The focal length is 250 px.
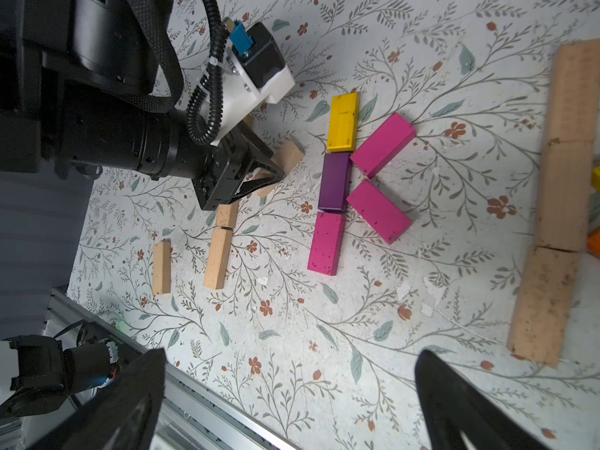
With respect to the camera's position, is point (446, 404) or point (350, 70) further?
point (350, 70)

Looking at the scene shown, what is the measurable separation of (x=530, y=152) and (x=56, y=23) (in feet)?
1.094

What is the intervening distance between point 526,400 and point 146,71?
34.2 cm

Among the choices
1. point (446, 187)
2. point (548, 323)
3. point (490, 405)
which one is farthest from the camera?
point (446, 187)

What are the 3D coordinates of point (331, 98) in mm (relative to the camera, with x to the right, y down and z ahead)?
(38, -145, 309)

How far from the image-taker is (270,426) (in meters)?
0.282

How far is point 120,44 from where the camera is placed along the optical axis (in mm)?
140

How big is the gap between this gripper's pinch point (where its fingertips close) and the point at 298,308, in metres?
0.196

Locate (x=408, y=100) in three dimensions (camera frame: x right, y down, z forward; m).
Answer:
(0.113, -0.122, 0.266)

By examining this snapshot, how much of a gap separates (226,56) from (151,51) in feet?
0.202

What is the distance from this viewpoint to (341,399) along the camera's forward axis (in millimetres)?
253

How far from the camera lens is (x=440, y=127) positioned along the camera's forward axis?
24.8 cm

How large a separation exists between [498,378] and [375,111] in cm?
25.2

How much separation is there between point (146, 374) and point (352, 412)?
0.228 metres

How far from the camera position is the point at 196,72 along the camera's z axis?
44.6cm

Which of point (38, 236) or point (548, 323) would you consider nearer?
point (548, 323)

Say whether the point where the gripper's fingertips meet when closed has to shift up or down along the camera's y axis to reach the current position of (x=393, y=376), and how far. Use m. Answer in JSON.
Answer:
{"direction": "down", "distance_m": 0.079}

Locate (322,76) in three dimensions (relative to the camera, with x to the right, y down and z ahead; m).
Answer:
(0.028, -0.176, 0.320)

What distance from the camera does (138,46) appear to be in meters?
0.147

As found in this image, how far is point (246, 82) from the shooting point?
0.197m

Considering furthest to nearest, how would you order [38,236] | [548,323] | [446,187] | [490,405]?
[38,236]
[446,187]
[548,323]
[490,405]

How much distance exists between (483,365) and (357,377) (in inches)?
4.14

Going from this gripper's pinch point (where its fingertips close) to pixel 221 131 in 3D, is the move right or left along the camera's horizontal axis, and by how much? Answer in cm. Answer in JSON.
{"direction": "left", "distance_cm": 6.5}

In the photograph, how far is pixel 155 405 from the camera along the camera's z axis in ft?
0.289

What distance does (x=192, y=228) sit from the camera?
0.389 m

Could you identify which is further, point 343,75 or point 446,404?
point 343,75

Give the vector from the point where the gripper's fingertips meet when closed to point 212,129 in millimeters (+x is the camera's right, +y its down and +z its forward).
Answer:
(-66, -118, 97)
